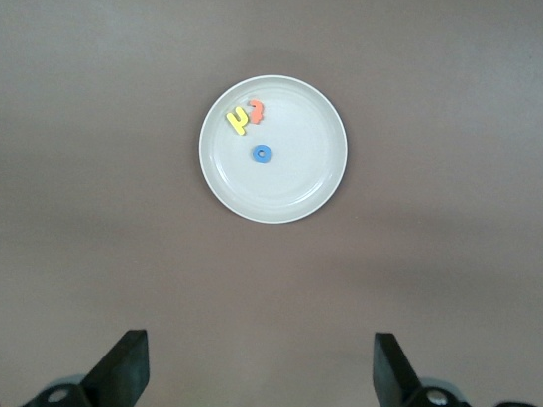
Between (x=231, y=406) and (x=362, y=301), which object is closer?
(x=362, y=301)

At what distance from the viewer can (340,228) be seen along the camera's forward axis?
0.559m

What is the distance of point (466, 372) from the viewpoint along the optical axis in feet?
1.991

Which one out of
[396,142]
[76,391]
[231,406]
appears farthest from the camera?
[231,406]

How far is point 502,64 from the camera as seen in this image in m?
0.493

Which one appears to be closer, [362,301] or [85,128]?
[85,128]

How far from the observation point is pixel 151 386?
2.103 feet

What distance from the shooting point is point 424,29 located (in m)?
0.488

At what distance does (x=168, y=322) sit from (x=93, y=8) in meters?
0.458

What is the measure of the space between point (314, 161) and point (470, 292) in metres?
0.317

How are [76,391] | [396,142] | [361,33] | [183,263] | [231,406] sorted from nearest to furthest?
[76,391] < [361,33] < [396,142] < [183,263] < [231,406]

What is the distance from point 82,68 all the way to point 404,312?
58.2 cm

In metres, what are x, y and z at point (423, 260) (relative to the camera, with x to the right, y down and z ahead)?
(0.229, 0.086, 0.565)

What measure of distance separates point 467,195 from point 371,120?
17.9cm

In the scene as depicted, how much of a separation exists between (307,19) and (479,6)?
0.730 feet

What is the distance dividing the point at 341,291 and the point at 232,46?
0.385m

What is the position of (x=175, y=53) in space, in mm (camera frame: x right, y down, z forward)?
(-126, -198, 511)

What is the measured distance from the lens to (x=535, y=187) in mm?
531

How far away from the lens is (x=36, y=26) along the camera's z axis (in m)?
0.510

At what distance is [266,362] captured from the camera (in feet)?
2.033

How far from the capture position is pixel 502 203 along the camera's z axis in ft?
1.768

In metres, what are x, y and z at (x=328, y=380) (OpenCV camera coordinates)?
(0.093, 0.291, 0.623)

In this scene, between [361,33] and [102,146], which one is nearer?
[361,33]
